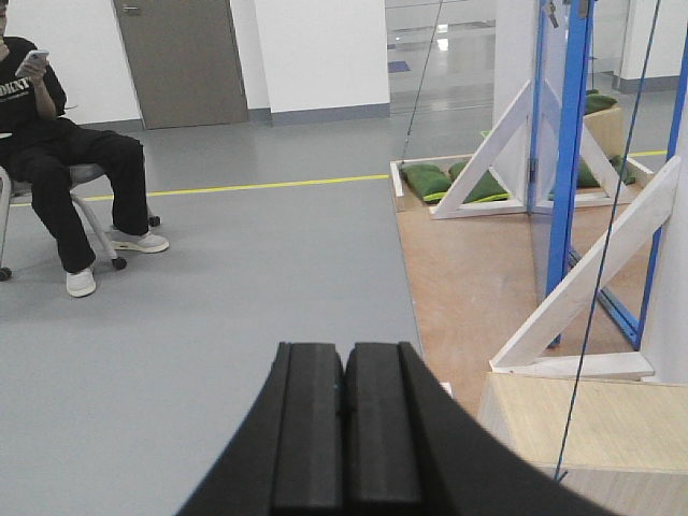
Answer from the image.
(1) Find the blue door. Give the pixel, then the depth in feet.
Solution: (563, 161), 4.3 feet
